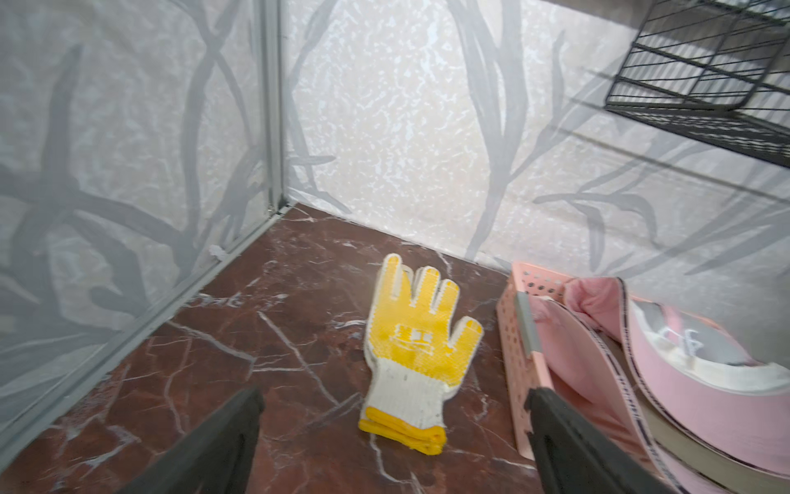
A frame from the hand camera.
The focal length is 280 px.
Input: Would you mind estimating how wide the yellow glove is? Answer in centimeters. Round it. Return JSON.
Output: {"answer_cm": 12}
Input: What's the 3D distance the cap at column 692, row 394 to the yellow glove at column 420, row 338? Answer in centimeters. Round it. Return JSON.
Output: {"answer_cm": 26}
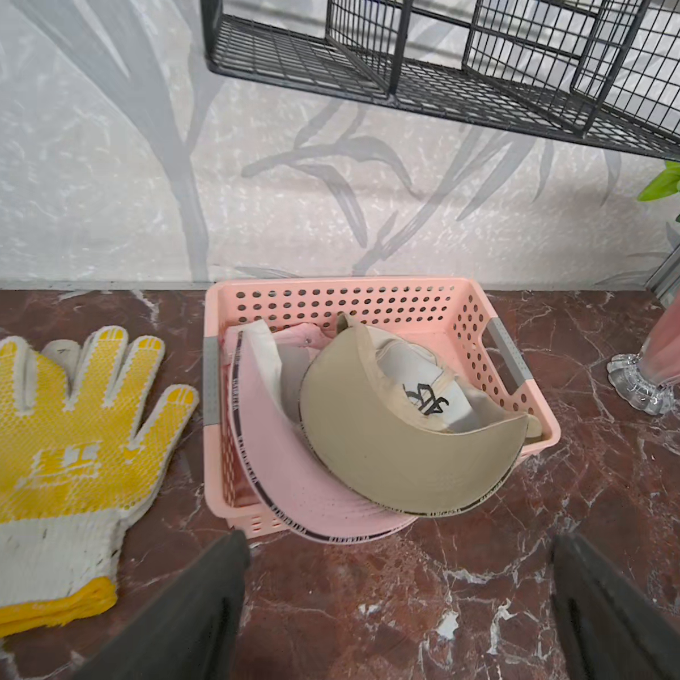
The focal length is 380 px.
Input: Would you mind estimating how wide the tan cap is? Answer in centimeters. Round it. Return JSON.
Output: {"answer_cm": 16}
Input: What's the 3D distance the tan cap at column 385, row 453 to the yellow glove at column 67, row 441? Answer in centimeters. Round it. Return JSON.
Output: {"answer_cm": 26}
